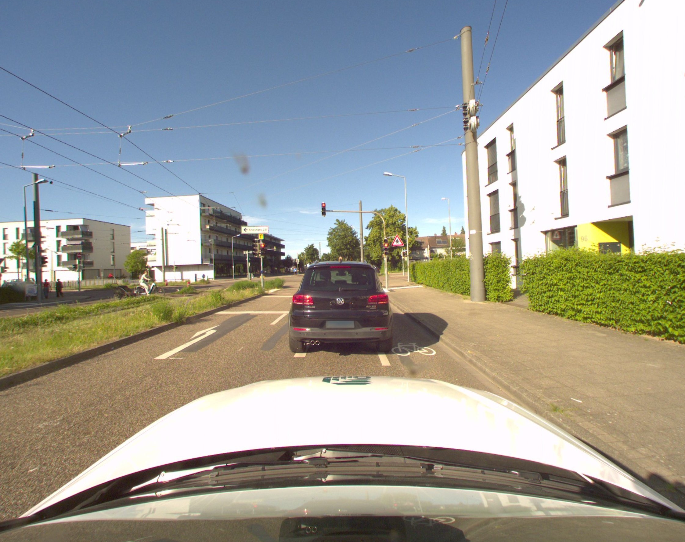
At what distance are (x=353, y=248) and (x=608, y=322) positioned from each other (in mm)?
63155

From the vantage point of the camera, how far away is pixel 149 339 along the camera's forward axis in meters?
6.53

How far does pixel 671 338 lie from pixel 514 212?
11.1m

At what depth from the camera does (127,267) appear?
70138 mm

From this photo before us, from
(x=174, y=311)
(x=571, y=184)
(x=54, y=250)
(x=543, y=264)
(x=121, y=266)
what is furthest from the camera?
(x=121, y=266)

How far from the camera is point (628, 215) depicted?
9123 mm

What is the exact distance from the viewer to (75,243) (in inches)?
2313

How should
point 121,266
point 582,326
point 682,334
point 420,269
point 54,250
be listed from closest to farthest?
point 682,334
point 582,326
point 420,269
point 54,250
point 121,266

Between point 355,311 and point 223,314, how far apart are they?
21.8 feet

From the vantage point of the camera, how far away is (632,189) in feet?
28.8

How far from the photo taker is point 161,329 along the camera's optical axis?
24.2ft

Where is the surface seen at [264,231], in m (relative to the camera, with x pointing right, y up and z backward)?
(-5.21, 2.63, -19.59)

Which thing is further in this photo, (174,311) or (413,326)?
(174,311)

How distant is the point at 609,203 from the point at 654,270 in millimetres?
6131

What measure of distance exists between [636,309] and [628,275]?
2.04 ft

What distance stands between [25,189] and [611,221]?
3476cm

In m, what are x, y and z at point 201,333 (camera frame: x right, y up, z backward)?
(-3.35, -1.46, -7.05)

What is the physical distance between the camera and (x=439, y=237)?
75155 millimetres

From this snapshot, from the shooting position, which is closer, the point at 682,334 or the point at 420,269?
the point at 682,334

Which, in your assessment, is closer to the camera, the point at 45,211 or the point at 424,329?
the point at 424,329

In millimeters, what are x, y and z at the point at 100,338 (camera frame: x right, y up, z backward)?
(-4943, -1353, -6068)

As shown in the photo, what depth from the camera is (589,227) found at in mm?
10415

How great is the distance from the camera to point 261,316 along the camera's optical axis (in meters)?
9.27
